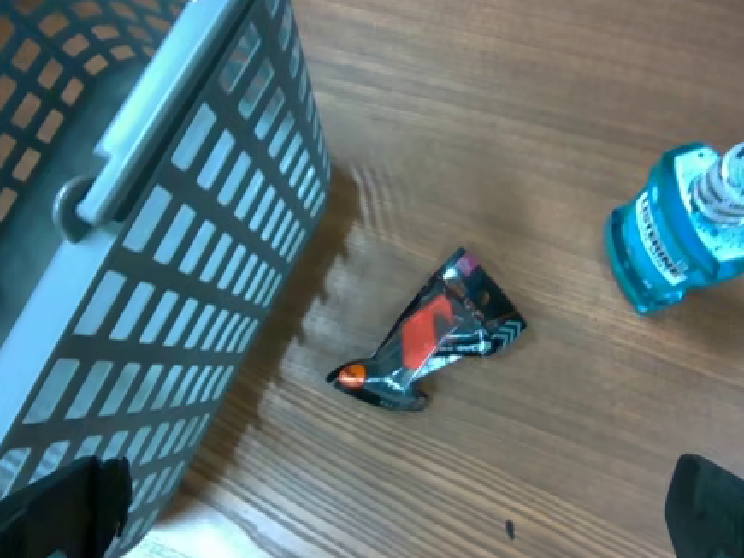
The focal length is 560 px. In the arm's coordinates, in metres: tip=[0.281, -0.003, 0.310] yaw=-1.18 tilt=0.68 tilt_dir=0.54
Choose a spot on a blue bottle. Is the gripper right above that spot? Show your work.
Blue bottle: at (683, 231)
Going straight down, the gripper lands at: (444, 429)
Error right in the picture ≈ 0.132 m
Error up in the picture ≈ 0.106 m
Picture right, in the arm's axes = (cos(yaw), sin(yaw)) = (cos(-1.18), sin(-1.18)) = (0.381, -0.925)
Picture up, in the arm's axes = (-sin(yaw), cos(yaw)) = (0.925, 0.381)
Move = error right × picture right + error up × picture up = 0.132 × (0.381, -0.925) + 0.106 × (0.925, 0.381) = (0.148, -0.082) m
Target = tip + move = (0.281, -0.003) + (0.148, -0.082) = (0.429, -0.085) m
Length of the move = √(0.148² + (-0.082)²) = 0.169 m
Lined up (within 0.02 m)? 0.169 ≥ 0.02, so no
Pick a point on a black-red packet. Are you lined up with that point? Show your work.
Black-red packet: at (462, 322)
Going straight down, the gripper lands at: (444, 429)
Error right in the picture ≈ 0.015 m
Error up in the picture ≈ 0.076 m
Picture right, in the arm's axes = (cos(yaw), sin(yaw)) = (cos(-1.18), sin(-1.18)) = (0.381, -0.925)
Picture up, in the arm's axes = (-sin(yaw), cos(yaw)) = (0.925, 0.381)
Move = error right × picture right + error up × picture up = 0.015 × (0.381, -0.925) + 0.076 × (0.925, 0.381) = (0.076, 0.015) m
Target = tip + move = (0.281, -0.003) + (0.076, 0.015) = (0.357, 0.012) m
Length of the move = √(0.076² + 0.015²) = 0.077 m
Lined up (within 0.02 m)? 0.077 ≥ 0.02, so no
